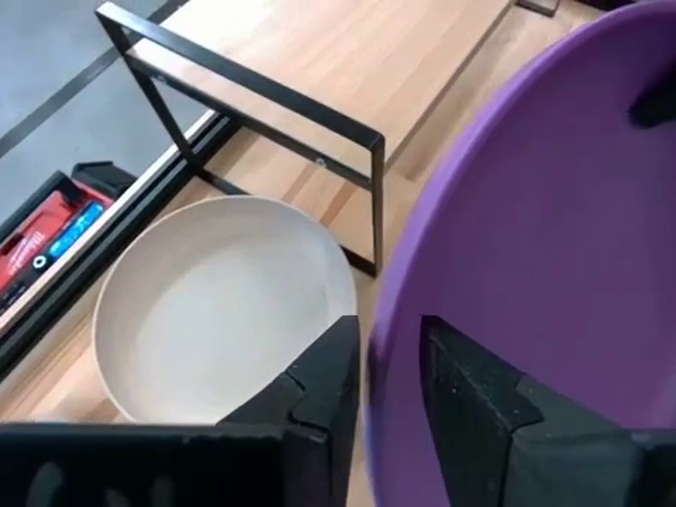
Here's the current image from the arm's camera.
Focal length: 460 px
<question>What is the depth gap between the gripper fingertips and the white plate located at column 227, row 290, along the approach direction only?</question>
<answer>approximately 254 mm</answer>
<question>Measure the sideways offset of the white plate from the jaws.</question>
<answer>left: 117 mm</answer>
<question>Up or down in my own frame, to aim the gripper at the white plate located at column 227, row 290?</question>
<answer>down</answer>
